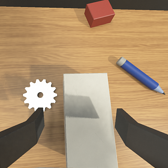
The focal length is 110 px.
Prompt: Quick one: gripper-relative move to the marker located at (139, 75), all three components? Roughly is fine. Answer in a sentence.
Response: Shift 11 cm right, 3 cm up and 9 cm forward.

Prompt: Say the depth of the gear located at (35, 92). Roughly is fine. Tell me briefly.
Response: 17 cm.

Prompt: Where does the gear located at (35, 92) sit laterally compared with the fingertips? Roughly is fine. Tell me briefly.
Response: 7 cm left or so.

Prompt: For alignment with the block located at (88, 121), would you move the gripper left or right? Tell me briefly.
Response: Right!

Prompt: Teleop check — nudging the hand 2.4 cm forward, would it still be short of the block located at (88, 121)? Write 1 for yes and 0 for no.
Response: 0

